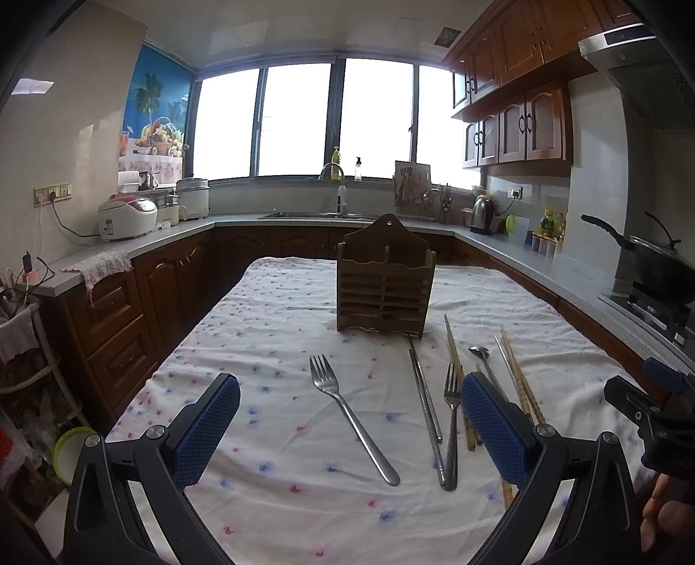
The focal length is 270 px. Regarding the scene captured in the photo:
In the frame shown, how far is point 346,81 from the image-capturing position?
65.79 inches

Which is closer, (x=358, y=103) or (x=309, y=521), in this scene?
(x=309, y=521)

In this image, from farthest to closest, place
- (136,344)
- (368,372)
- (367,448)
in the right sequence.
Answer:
(136,344) > (368,372) > (367,448)

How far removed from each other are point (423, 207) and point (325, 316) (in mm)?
1526

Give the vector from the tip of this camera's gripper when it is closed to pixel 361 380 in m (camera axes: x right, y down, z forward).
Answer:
(0.012, 0.066, 0.181)

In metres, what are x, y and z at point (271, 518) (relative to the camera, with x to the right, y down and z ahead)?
(-0.060, 0.166, 0.143)

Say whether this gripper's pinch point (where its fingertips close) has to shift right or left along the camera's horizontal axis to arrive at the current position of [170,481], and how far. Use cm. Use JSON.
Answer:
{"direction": "left", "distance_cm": 4.3}

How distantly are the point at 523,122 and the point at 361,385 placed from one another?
4.854 feet

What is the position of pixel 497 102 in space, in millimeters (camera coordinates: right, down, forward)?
(876, -1171, 1106)

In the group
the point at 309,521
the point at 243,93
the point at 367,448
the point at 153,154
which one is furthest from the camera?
the point at 243,93

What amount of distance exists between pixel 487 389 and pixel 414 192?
181.1 centimetres

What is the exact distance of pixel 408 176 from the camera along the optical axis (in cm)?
166.8

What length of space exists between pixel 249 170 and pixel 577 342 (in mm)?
2325

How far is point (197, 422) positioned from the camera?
0.220 ft

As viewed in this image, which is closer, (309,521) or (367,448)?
(309,521)

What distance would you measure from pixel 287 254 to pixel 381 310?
117.0 cm

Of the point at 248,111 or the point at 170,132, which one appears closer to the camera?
the point at 170,132

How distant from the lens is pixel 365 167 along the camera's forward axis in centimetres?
194.4

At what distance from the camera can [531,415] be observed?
0.24 metres

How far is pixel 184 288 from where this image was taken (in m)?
1.14

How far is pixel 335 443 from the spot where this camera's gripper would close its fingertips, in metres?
0.14

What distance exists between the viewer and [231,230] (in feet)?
4.62

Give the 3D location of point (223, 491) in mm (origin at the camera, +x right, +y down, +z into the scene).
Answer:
(-104, 158, 156)

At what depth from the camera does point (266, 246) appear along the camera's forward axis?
1.45 meters

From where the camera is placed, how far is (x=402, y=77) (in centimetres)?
165.0

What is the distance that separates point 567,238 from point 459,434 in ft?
3.55

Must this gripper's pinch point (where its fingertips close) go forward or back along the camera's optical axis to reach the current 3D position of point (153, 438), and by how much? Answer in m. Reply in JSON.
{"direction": "back", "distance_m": 0.077}
